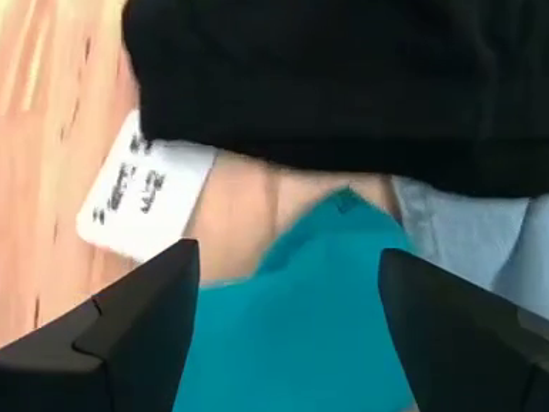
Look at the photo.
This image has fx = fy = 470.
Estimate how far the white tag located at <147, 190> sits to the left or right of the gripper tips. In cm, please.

4.4 centimeters left.

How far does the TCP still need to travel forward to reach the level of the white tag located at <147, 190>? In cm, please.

~5.8 centimeters.

